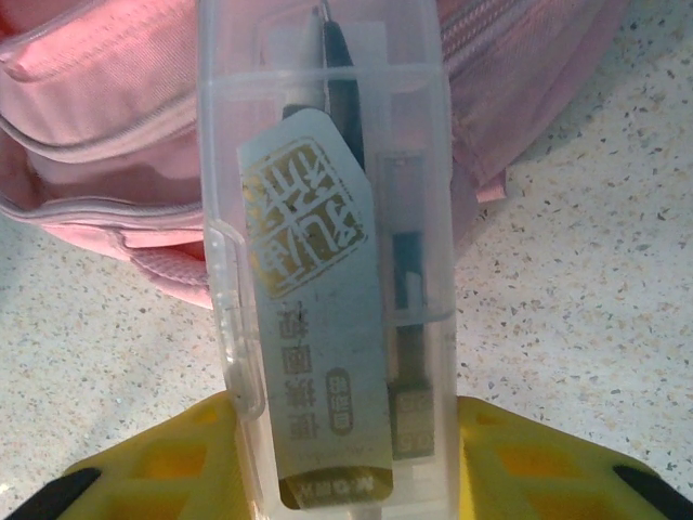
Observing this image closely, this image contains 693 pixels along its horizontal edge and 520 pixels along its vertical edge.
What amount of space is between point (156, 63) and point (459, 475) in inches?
5.86

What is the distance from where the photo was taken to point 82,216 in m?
0.167

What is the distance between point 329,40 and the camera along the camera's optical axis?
0.075 m

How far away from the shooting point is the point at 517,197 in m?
0.176

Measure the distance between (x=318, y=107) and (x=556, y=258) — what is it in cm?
13.7

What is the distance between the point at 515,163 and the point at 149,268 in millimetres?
154

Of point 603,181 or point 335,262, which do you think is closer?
point 335,262

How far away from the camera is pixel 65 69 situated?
0.495 feet

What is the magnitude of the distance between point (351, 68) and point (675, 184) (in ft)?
0.485

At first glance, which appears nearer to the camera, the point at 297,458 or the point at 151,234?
the point at 297,458

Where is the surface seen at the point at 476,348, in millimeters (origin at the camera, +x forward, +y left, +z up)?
(187, -57, -37)

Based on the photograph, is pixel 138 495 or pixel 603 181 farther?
pixel 603 181

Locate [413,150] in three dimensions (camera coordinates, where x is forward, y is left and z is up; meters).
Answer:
(0.077, -0.012, 0.021)

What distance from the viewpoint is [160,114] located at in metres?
0.147

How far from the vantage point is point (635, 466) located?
62 mm

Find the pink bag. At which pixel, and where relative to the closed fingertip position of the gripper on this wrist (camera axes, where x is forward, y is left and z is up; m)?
(99, 65), offset (0.054, 0.089, 0.104)

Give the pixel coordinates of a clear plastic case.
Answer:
(326,272)

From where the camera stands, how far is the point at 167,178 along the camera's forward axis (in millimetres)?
159

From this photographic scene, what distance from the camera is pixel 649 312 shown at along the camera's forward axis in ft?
0.538
